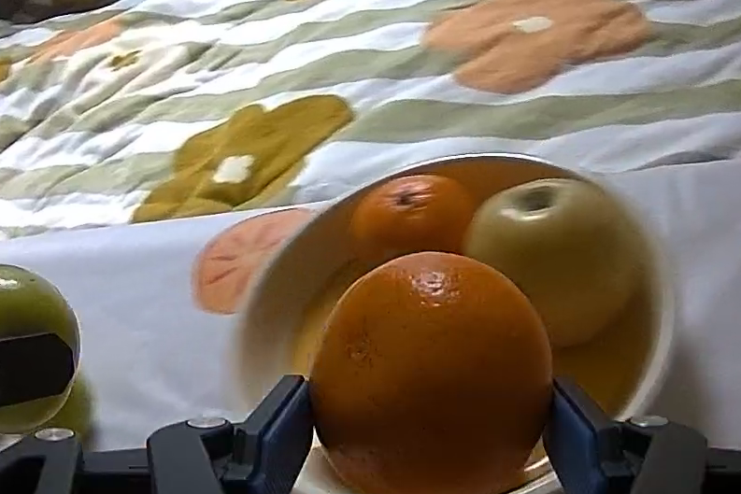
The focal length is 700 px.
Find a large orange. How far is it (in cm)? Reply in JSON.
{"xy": [430, 382], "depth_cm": 11.7}
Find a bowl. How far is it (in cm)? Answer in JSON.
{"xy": [622, 369], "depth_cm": 26.9}
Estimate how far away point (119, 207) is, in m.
0.86
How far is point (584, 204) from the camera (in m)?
0.28
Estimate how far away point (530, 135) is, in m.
0.71
